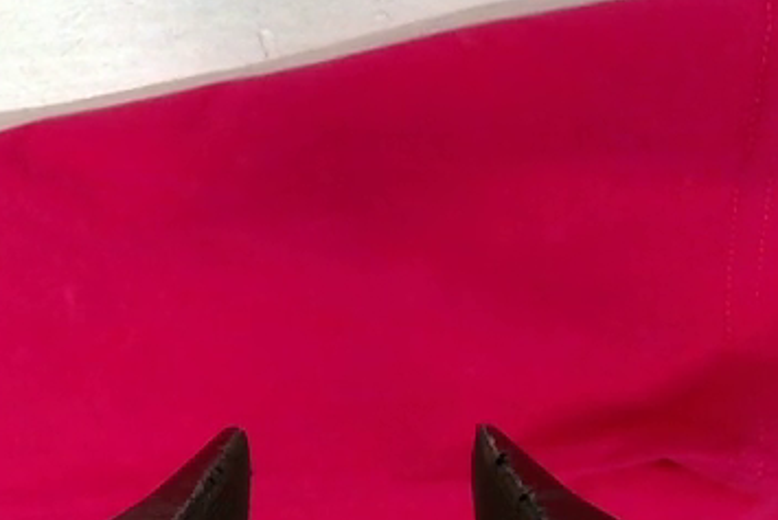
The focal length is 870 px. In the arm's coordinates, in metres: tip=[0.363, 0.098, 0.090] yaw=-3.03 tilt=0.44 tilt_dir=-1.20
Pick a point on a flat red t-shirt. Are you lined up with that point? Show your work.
Flat red t-shirt: at (307, 268)
Where the gripper would land: (403, 257)
Error right in the picture ≈ -0.025 m
Error up in the picture ≈ -0.004 m
Picture right, in the arm's axes = (cos(yaw), sin(yaw)) = (cos(-3.03), sin(-3.03)) = (-0.994, -0.111)
Picture up, in the arm's axes = (-sin(yaw), cos(yaw)) = (0.111, -0.994)
Move = error right · picture right + error up · picture up = -0.025 · (-0.994, -0.111) + (-0.004) · (0.111, -0.994) = (0.024, 0.007) m
Target = tip + move = (0.363, 0.098) + (0.024, 0.007) = (0.387, 0.105) m
Length of the move = √(0.024² + 0.007²) = 0.025 m
Lined up (within 0.02 m)? 0.025 ≥ 0.02, so no
